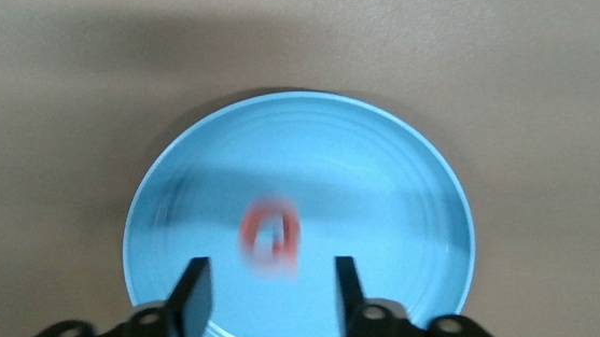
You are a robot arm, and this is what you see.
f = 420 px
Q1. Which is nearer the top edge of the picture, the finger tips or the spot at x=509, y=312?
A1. The finger tips

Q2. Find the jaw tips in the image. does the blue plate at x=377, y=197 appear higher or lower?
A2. Higher

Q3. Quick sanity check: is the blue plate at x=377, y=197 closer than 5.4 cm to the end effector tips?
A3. Nope

